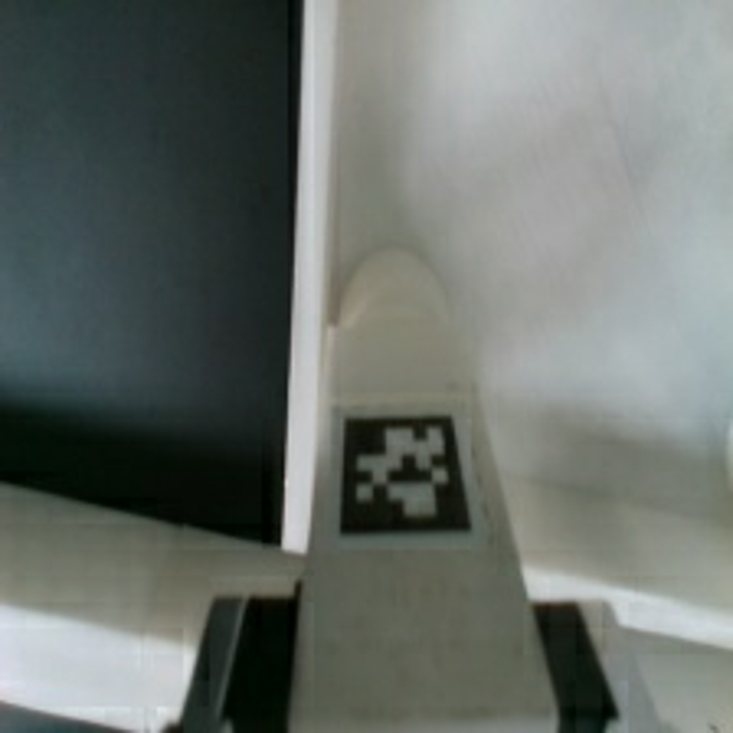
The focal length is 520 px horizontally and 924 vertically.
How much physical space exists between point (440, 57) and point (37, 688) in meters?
0.15

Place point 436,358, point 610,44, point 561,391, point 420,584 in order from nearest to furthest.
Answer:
point 420,584, point 436,358, point 610,44, point 561,391

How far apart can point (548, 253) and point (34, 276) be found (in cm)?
14.4

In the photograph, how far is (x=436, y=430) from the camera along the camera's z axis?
85 mm

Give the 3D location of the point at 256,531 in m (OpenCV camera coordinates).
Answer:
(-0.037, 0.031, 0.166)

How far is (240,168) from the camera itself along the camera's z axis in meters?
0.14

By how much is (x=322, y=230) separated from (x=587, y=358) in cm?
7.8

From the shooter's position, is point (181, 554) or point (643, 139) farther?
point (181, 554)

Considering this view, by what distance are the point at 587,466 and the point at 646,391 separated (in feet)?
0.07

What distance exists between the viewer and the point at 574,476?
0.516ft

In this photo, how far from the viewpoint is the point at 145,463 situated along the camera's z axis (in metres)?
0.16

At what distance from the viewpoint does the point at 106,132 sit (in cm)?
13.8

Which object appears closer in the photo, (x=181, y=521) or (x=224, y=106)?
(x=224, y=106)

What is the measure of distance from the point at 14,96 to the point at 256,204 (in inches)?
2.54

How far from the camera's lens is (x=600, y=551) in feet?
0.48

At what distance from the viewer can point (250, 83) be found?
13.4 centimetres

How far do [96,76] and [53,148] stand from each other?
0.68 inches

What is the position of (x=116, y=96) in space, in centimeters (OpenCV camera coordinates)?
(-6.7, -3.9, 13.5)

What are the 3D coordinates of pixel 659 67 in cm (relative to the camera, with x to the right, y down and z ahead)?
(7.2, -4.1, 13.0)

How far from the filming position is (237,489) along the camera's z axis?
6.40 inches

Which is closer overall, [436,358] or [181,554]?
[436,358]

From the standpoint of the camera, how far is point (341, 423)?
86mm

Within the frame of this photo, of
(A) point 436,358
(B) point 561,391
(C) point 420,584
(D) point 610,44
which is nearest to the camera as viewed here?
(C) point 420,584
